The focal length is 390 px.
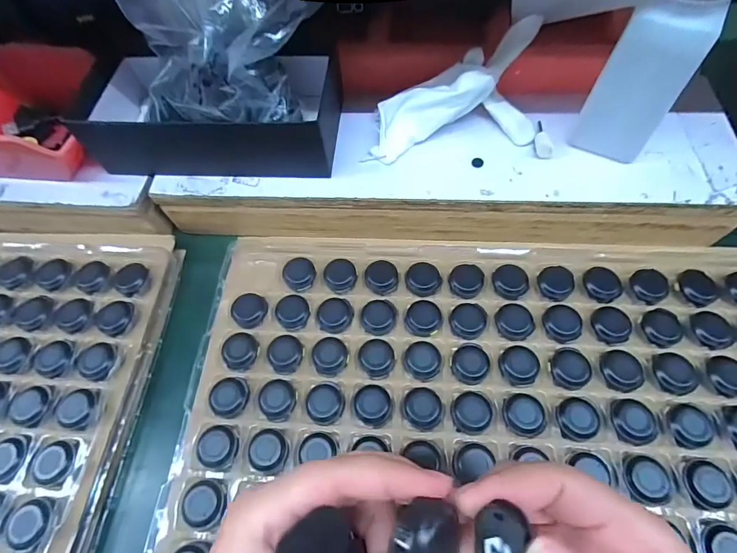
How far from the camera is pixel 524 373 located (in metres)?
0.293

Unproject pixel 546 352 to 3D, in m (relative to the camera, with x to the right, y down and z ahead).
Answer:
(0.140, 0.060, 0.304)

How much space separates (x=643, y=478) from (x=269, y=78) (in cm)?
39.4

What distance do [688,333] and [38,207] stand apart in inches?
21.70

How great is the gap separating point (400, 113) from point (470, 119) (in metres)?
0.068

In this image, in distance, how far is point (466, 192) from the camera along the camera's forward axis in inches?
12.37

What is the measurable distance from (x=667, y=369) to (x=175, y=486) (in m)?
0.370

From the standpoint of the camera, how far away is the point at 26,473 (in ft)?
0.879

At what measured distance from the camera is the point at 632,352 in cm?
29.8

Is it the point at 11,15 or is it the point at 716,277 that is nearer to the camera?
the point at 716,277

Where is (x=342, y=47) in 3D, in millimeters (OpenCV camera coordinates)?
(-23, -209, 354)

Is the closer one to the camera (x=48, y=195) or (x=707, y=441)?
(x=707, y=441)

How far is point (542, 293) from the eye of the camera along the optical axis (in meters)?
0.327

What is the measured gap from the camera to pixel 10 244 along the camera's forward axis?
36.2 cm

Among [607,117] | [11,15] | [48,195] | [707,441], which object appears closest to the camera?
[707,441]

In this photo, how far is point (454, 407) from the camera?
0.943 ft

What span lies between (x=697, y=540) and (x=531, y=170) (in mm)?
273

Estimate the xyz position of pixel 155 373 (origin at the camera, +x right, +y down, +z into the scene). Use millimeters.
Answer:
(-183, 84, 331)

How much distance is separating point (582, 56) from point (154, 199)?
379 mm

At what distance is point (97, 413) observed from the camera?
0.284 meters

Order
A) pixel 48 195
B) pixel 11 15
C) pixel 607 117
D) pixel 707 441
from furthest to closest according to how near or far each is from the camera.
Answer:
1. pixel 11 15
2. pixel 48 195
3. pixel 607 117
4. pixel 707 441

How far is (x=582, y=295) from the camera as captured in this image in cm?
32.2

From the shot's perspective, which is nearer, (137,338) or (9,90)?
(137,338)
